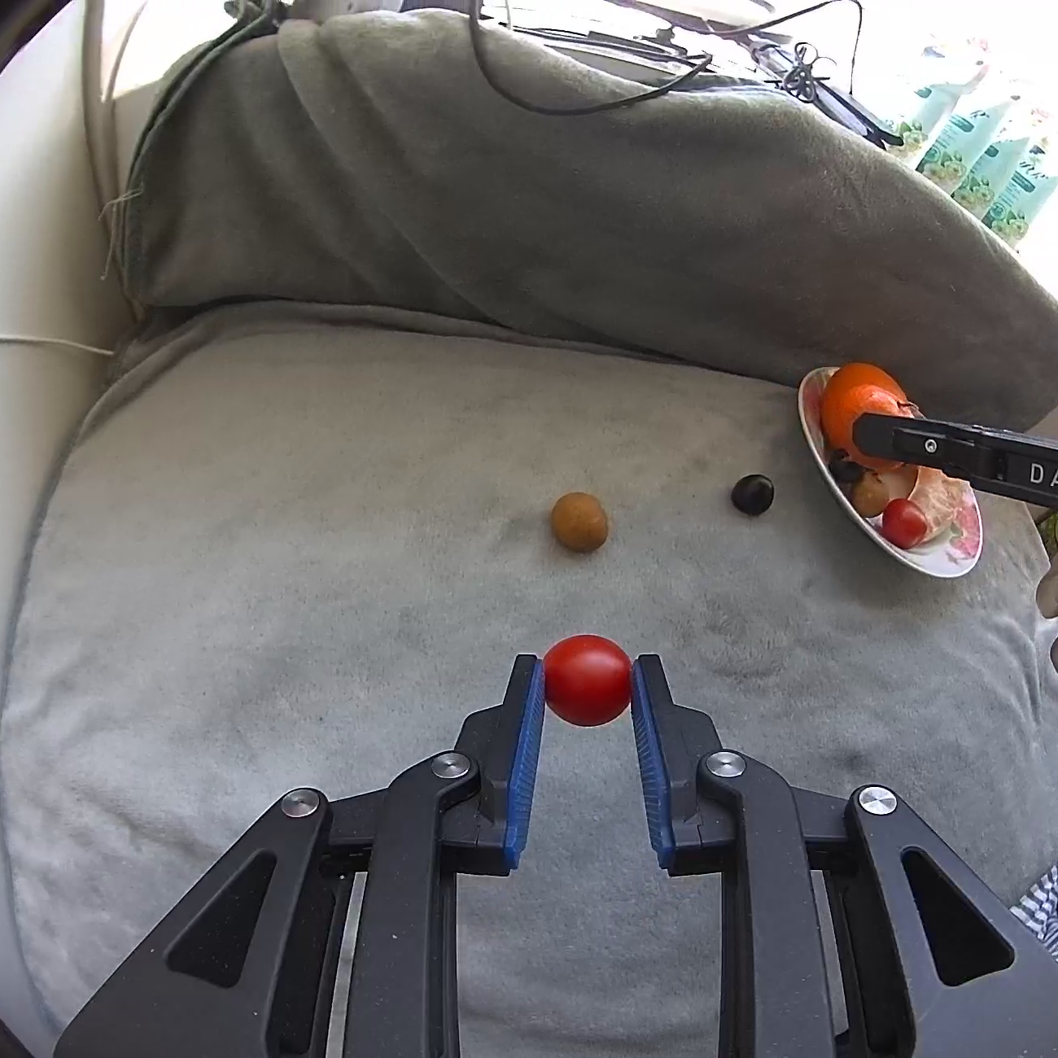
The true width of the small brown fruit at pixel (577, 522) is 2.7 centimetres.
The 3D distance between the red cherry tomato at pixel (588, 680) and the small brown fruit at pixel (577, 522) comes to 11.5 centimetres.
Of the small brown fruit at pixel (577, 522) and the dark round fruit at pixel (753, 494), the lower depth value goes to the small brown fruit.
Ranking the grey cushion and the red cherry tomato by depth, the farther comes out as the grey cushion.
